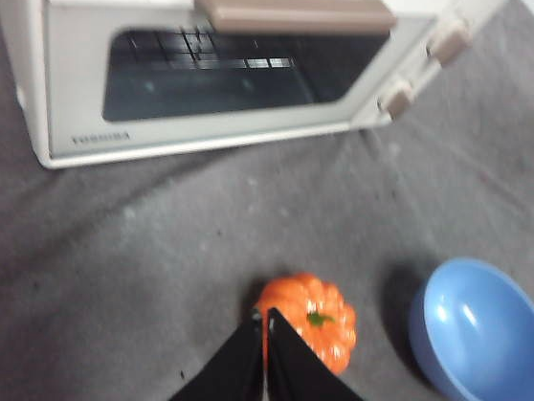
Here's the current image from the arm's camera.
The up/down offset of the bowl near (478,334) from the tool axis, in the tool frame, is 188 mm down.
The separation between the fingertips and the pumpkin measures 218 mm.
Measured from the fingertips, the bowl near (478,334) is 382 mm away.
